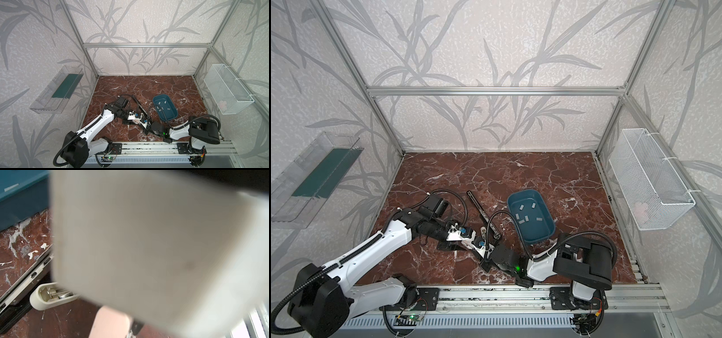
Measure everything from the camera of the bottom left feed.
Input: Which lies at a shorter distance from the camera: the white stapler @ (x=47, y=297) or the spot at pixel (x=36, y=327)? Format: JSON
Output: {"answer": "white stapler @ (x=47, y=297)"}
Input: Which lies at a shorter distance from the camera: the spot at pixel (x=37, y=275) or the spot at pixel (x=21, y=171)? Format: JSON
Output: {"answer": "spot at pixel (x=37, y=275)"}
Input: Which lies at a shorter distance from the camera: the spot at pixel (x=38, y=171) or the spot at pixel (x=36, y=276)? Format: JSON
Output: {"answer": "spot at pixel (x=36, y=276)"}
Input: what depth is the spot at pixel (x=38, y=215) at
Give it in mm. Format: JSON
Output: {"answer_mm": 237}
